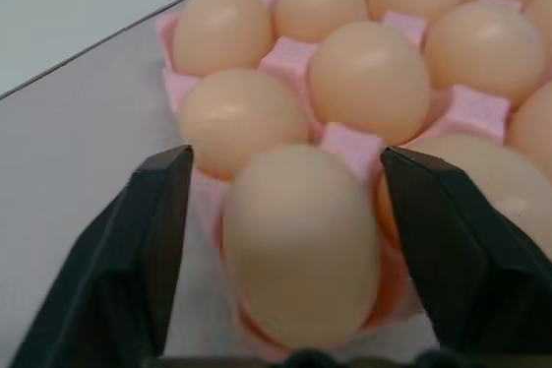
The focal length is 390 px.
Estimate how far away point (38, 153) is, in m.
0.15
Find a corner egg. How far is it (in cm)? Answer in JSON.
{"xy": [300, 241], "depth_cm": 8.1}
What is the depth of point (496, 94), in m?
0.12
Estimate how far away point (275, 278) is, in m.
0.08
